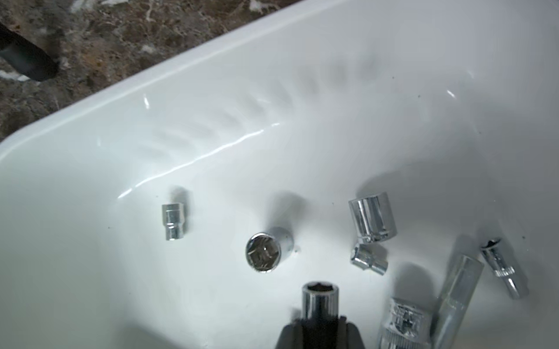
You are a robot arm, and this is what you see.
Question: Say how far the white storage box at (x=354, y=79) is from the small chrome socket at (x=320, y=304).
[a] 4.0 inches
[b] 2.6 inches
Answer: a

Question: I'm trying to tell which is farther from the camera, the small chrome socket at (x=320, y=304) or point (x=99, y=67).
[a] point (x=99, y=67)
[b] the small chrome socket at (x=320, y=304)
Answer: a

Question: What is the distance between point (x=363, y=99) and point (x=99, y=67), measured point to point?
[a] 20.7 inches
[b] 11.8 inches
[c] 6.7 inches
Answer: c

